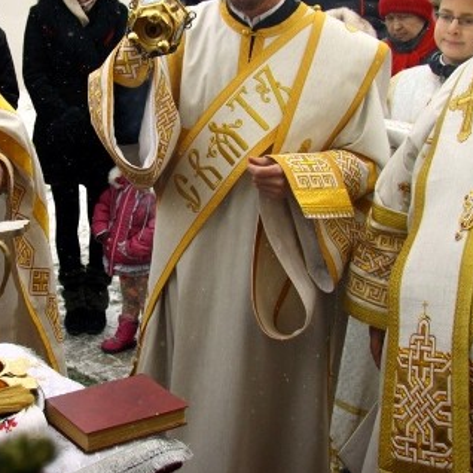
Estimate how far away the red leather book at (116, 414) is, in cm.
204.1
